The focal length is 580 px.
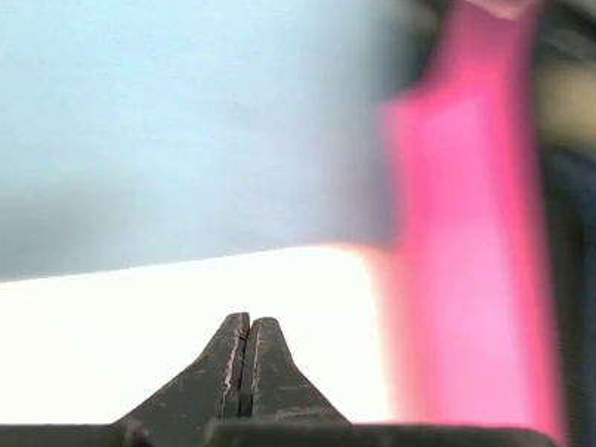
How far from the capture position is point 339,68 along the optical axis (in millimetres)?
278

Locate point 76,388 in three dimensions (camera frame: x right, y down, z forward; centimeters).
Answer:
(-9.1, 6.7, 23.0)

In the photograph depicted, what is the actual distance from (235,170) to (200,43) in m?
0.055

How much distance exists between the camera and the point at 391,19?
0.294m

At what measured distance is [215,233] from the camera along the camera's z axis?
9.76 inches

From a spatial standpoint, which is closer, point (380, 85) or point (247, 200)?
point (247, 200)

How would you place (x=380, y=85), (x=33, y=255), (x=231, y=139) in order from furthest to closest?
(x=380, y=85) > (x=231, y=139) > (x=33, y=255)

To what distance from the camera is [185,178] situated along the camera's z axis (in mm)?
244

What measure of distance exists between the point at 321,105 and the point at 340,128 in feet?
0.046

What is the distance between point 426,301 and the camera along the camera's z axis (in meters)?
0.292

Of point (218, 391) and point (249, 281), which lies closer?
point (218, 391)

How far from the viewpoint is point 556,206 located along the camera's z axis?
0.935 ft

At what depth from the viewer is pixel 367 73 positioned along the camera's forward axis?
286mm

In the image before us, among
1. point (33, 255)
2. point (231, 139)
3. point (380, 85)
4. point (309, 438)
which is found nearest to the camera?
point (309, 438)

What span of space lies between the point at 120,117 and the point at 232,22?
0.066 m

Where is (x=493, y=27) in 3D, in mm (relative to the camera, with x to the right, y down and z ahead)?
(94, -94, 290)

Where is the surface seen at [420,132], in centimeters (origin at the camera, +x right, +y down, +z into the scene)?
(6.2, -4.5, 29.9)

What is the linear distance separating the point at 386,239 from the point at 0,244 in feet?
0.563

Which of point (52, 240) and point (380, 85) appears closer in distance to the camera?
point (52, 240)

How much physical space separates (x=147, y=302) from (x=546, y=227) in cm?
19.0

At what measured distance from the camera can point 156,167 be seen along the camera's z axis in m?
0.239

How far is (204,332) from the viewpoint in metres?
0.248
